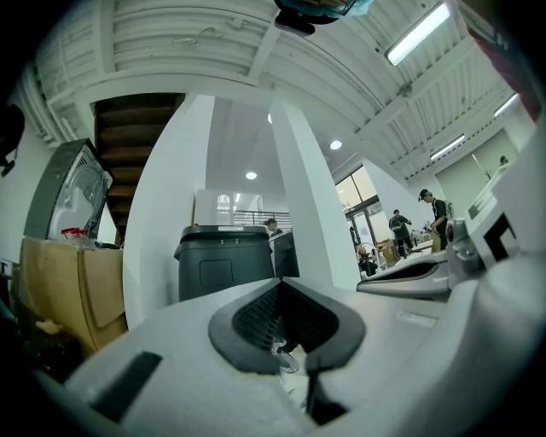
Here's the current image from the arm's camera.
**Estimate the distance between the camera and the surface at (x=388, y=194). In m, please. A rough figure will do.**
Depth: 4.0 m.

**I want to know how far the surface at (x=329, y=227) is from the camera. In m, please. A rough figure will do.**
It's 0.6 m away.

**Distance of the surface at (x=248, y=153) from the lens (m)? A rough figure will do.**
Looks like 4.7 m.

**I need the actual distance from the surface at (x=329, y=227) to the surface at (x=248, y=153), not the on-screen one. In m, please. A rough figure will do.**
Around 5.1 m.

